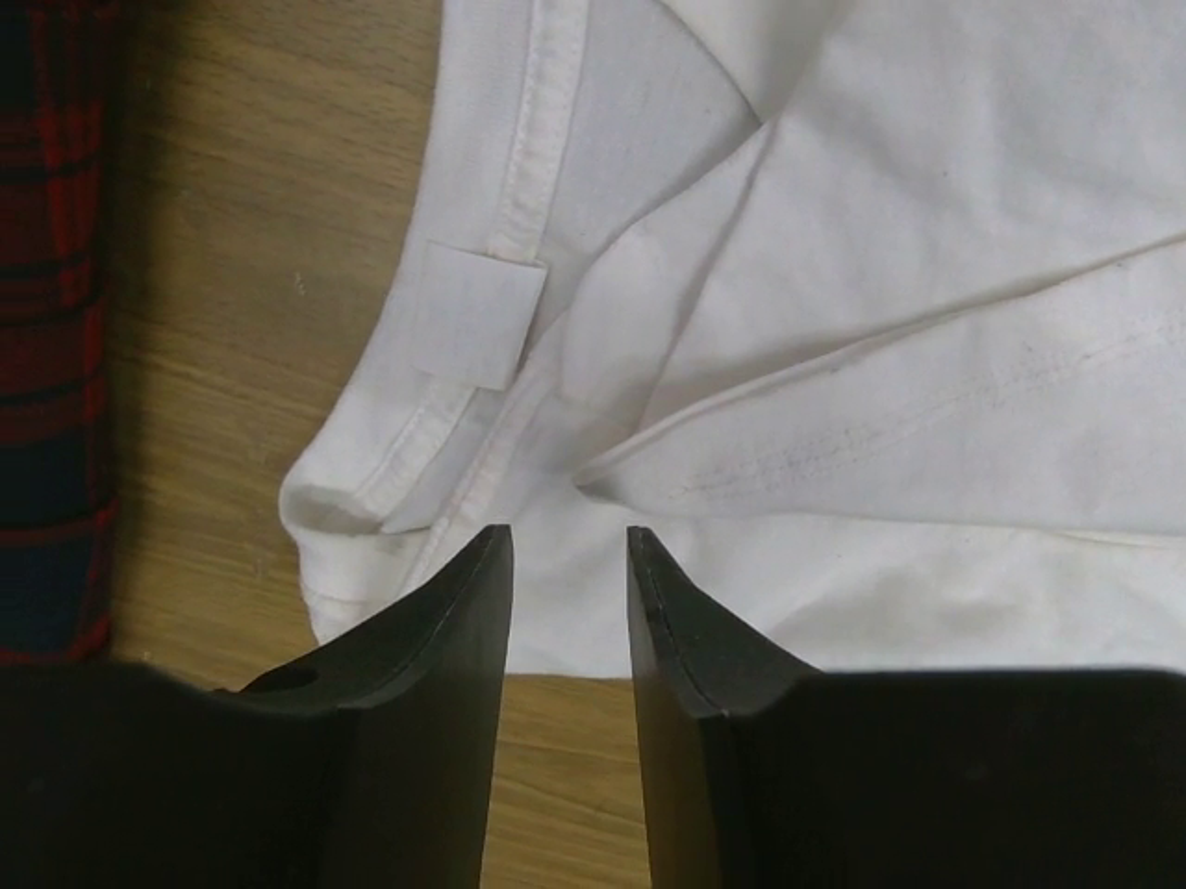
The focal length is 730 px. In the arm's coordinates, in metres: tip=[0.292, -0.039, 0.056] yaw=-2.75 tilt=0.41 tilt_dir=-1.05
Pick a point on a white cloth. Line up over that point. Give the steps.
White cloth: at (855, 343)
Going straight down, the gripper lands at: (577, 483)
Offset right in the picture ≈ 0.060 m
Offset up in the picture ≈ 0.035 m
Picture right, in the arm's axes = (cos(yaw), sin(yaw)) = (cos(-2.75), sin(-2.75)) = (-0.924, -0.382)
Picture up, in the arm's axes = (-sin(yaw), cos(yaw)) = (0.382, -0.924)
Move = offset right · picture right + offset up · picture up = 0.060 · (-0.924, -0.382) + 0.035 · (0.382, -0.924) = (-0.042, -0.055) m
New position = tip + move = (0.292, -0.039) + (-0.042, -0.055) = (0.250, -0.094) m
Length of the move = √((-0.042)² + (-0.055)²) = 0.069 m
Already lined up (within 0.02 m)? 0.069 ≥ 0.02, so no
